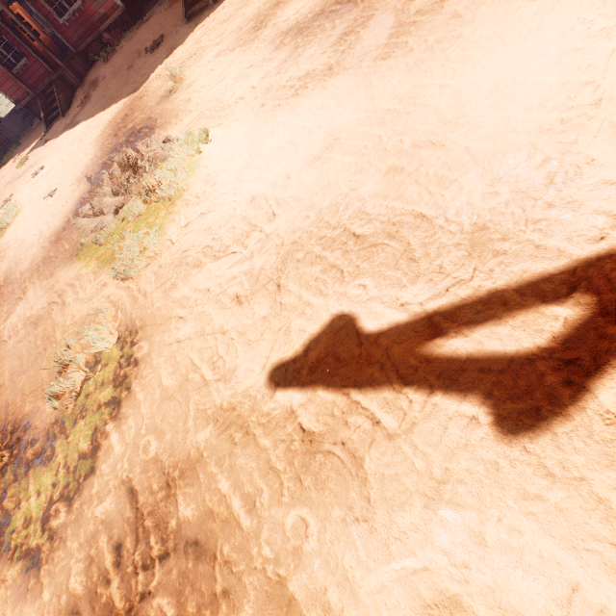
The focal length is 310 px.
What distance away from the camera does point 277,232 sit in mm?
2783

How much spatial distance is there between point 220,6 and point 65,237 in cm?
757

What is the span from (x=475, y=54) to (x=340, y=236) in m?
1.97

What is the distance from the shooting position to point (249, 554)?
165 cm

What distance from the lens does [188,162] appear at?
445 cm

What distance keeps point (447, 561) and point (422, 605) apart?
0.65ft

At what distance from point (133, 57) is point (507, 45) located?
42.2 ft

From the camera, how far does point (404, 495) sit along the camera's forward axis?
1.45 meters

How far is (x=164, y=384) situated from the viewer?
255cm

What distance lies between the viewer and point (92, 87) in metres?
11.8

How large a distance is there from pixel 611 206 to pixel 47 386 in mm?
5061

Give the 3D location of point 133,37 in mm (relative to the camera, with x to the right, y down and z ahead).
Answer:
(-6580, -10206, 11602)

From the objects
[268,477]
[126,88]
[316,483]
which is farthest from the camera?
[126,88]

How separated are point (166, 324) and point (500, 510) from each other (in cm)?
281

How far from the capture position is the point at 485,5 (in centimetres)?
286

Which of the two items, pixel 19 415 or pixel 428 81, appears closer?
pixel 428 81

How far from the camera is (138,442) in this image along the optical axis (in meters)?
2.42

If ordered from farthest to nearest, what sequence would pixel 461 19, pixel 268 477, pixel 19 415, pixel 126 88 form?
pixel 126 88 → pixel 19 415 → pixel 461 19 → pixel 268 477

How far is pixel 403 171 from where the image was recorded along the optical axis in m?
2.39

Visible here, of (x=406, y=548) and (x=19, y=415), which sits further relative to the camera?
(x=19, y=415)

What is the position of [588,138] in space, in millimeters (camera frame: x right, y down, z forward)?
(1658, -1004, 1820)

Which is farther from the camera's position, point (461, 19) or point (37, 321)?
point (37, 321)

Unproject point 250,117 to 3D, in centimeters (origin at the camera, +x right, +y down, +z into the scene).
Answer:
(-78, -259, 419)
